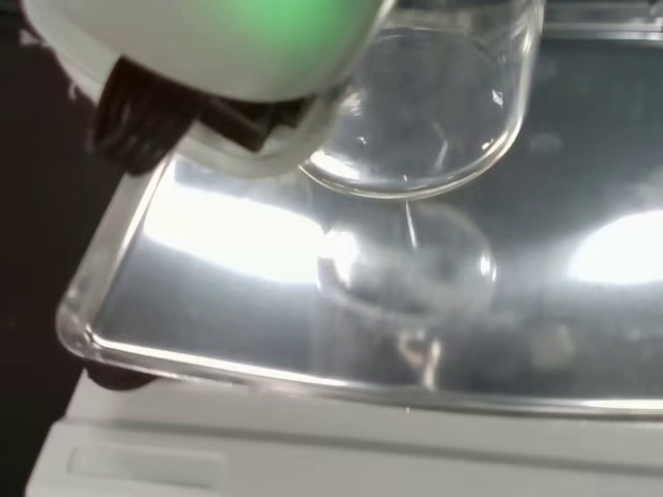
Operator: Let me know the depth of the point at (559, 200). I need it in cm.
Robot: I'd say 18.2 cm.
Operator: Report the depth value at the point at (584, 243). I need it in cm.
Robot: 17.2 cm, roughly.
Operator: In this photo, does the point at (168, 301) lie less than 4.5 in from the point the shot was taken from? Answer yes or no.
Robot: No.
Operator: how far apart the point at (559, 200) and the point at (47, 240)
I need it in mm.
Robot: It's about 211 mm.
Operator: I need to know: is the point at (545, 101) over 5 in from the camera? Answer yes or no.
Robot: Yes.
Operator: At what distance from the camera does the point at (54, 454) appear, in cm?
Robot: It's 16.4 cm away.
